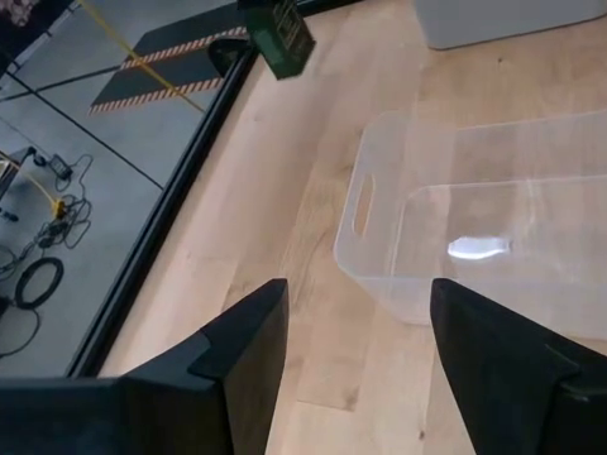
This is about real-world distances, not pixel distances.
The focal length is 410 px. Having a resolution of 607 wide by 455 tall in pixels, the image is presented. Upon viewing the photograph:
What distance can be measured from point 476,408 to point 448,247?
0.784ft

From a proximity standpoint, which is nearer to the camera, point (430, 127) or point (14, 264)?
point (430, 127)

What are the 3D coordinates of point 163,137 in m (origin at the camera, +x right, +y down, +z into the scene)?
(-0.807, -0.523, 2.408)

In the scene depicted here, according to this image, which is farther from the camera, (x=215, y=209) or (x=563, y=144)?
(x=215, y=209)

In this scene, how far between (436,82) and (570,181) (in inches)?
7.01

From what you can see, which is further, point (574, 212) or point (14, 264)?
point (14, 264)

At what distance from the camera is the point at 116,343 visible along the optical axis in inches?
15.64

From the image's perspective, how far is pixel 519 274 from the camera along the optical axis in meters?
0.271

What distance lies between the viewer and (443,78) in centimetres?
41.5

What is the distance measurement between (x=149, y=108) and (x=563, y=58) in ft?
8.986

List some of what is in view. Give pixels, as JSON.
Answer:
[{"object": "clear tray", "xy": [520, 240]}]

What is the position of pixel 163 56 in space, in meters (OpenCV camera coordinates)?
(-1.052, -1.292, 3.135)

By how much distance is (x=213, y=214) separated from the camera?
447 mm

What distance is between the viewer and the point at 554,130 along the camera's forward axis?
322 millimetres

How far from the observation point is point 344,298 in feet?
1.048

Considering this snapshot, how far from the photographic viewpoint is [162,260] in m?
0.437

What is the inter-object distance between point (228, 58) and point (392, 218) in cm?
41.9

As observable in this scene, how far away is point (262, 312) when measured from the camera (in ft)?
0.276
